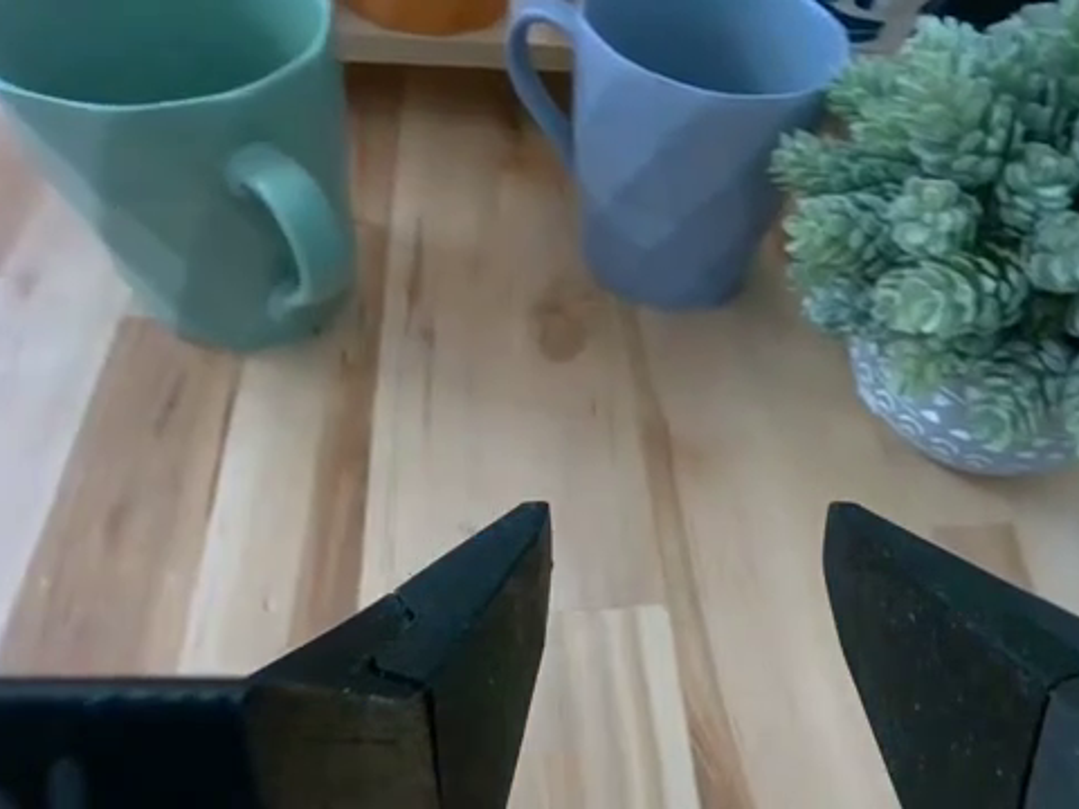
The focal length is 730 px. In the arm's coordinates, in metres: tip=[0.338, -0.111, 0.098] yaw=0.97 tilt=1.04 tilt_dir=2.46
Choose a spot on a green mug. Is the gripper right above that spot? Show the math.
Green mug: pixel (201, 203)
Going straight down, the gripper lands at: (619, 740)
Error right in the picture ≈ -0.123 m
Error up in the picture ≈ 0.113 m
Picture right, in the arm's axes = (cos(yaw), sin(yaw)) = (cos(0.97), sin(0.97)) = (0.565, 0.825)
Picture up, in the arm's axes = (-sin(yaw), cos(yaw)) = (-0.825, 0.565)
Move = error right × picture right + error up × picture up = -0.123 × (0.565, 0.825) + 0.113 × (-0.825, 0.565) = (-0.163, -0.038) m
Target = tip + move = (0.338, -0.111) + (-0.163, -0.038) = (0.175, -0.149) m
Distance to move = √((-0.163)² + (-0.038)²) = 0.167 m
Lined up (within 0.02 m)? 0.167 ≥ 0.02, so no
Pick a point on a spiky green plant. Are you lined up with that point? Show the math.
Spiky green plant: pixel (1064, 183)
Going straight down, the gripper lands at: (619, 740)
Error right in the picture ≈ 0.093 m
Error up in the picture ≈ 0.096 m
Picture right, in the arm's axes = (cos(yaw), sin(yaw)) = (cos(0.97), sin(0.97)) = (0.565, 0.825)
Picture up, in the arm's axes = (-sin(yaw), cos(yaw)) = (-0.825, 0.565)
Move = error right × picture right + error up × picture up = 0.093 × (0.565, 0.825) + 0.096 × (-0.825, 0.565) = (-0.027, 0.131) m
Target = tip + move = (0.338, -0.111) + (-0.027, 0.131) = (0.311, 0.020) m
Distance to move = √((-0.027)² + 0.131²) = 0.134 m
Lined up (within 0.02 m)? 0.134 ≥ 0.02, so no
